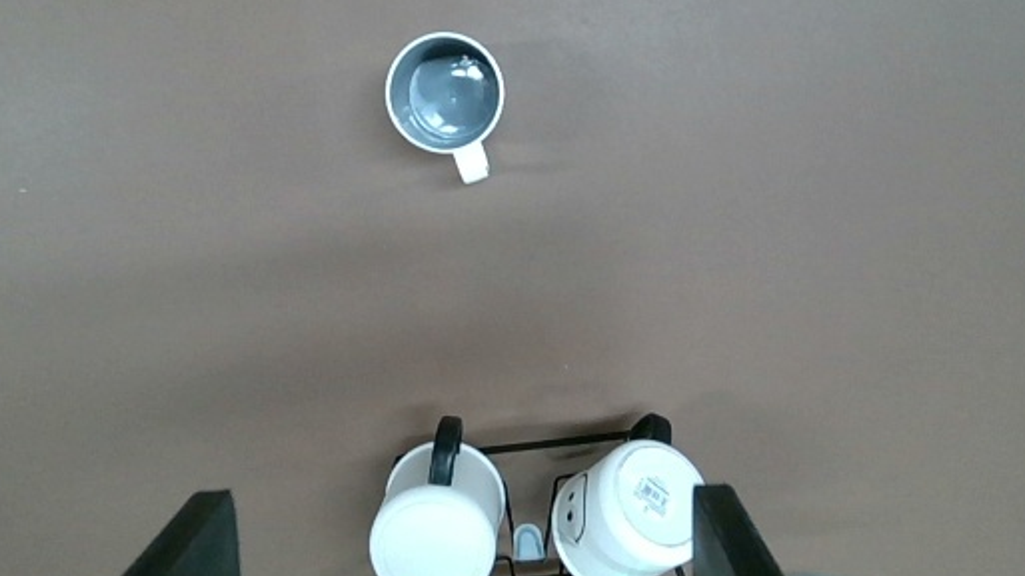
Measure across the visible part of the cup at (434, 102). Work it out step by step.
Actual size ≈ 9.0 cm
Edges: (386, 92), (497, 116)
Apparent size = √((497 − 386)² + (116 − 92)²) = 114 px
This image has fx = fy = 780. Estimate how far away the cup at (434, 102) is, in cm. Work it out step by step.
Depth = focal length × actual size / apparent size = 780 × 9.0 / 114 = 61.6 cm
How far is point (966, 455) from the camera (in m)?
0.663
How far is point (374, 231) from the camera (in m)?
0.640
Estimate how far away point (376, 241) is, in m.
0.641
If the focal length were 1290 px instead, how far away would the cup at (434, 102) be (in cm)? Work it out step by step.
Depth = focal length × actual size / apparent size = 1290 × 9.0 / 114 = 101.8 cm
